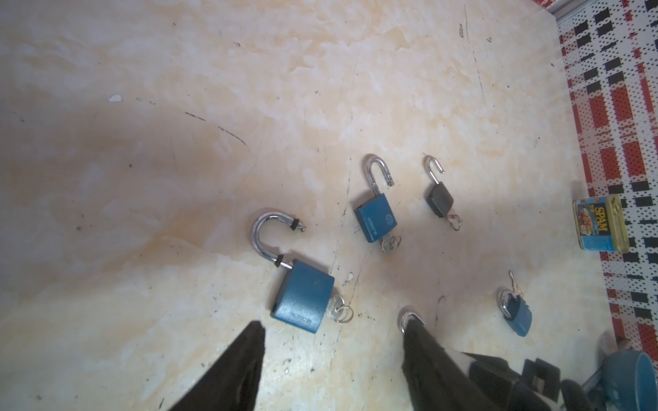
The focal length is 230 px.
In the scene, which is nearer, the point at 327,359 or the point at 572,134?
the point at 327,359

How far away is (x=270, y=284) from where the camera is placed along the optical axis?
0.19 meters

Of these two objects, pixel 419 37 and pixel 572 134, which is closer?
pixel 419 37

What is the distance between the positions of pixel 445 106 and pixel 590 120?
19.98 inches

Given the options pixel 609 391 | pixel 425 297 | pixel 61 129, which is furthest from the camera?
pixel 609 391

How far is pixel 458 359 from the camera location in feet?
0.46

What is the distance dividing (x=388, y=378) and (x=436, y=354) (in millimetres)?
193

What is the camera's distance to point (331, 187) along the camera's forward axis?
0.22 meters

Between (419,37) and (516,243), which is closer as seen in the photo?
(419,37)

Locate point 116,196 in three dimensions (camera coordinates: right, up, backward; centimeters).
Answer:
(-14.3, 0.4, -15.3)

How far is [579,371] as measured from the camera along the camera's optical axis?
395 millimetres

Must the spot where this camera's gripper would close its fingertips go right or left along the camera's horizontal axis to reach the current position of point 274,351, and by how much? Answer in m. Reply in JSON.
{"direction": "left", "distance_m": 0.046}

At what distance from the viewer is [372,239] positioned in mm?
223

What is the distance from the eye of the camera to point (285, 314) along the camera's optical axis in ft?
0.58

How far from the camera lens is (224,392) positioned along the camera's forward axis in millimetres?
64

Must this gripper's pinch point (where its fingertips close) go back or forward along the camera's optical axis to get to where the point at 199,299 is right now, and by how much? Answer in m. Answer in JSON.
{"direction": "forward", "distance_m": 0.072}

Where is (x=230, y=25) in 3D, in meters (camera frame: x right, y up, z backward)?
(-0.089, 0.143, -0.200)

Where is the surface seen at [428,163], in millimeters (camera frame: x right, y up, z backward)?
(116, 46, -284)

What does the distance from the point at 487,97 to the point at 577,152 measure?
1.061ft

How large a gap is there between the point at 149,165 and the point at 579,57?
0.87 metres

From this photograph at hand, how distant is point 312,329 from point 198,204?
126 millimetres

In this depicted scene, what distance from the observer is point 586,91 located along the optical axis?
546mm

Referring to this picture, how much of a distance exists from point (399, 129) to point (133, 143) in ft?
0.81

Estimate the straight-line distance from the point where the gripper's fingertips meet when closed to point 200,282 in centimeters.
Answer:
12.1

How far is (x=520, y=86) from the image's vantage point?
1.387 ft

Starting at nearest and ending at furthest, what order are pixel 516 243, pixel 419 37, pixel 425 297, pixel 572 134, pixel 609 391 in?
pixel 425 297 < pixel 419 37 < pixel 516 243 < pixel 609 391 < pixel 572 134

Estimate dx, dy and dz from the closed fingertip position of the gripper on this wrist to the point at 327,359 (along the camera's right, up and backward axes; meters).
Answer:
(-0.005, -0.077, -0.108)
